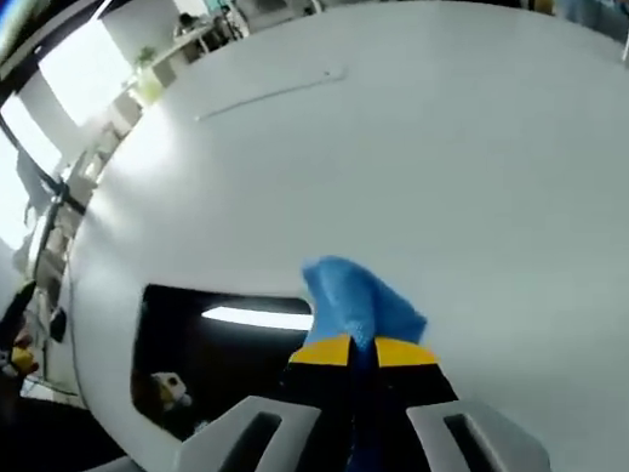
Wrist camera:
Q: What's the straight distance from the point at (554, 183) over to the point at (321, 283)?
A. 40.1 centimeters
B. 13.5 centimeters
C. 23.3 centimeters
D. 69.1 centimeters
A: C
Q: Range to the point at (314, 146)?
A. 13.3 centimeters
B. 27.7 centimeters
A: B
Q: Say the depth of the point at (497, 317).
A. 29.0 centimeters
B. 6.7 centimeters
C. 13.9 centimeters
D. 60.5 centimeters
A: C
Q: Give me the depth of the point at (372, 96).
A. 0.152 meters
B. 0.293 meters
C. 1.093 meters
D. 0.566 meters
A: B
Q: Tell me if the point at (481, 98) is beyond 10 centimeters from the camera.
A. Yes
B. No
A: A
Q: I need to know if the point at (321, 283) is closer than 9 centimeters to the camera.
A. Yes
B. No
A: B
